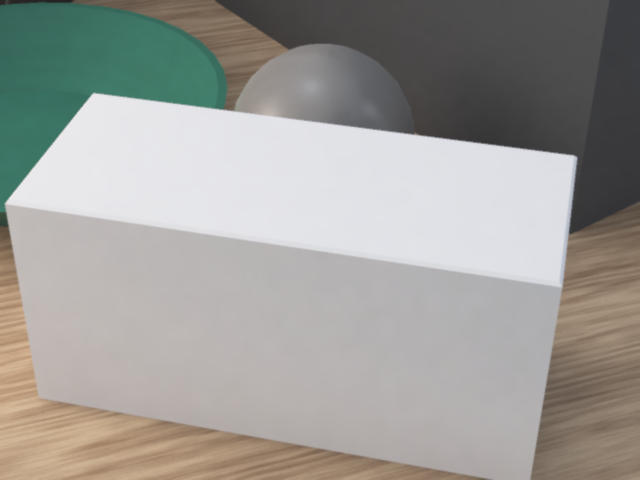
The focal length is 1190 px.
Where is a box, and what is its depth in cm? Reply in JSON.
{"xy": [297, 281], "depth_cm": 26.9}
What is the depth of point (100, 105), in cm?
31.2
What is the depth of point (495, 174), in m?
0.29
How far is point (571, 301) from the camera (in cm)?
34.9
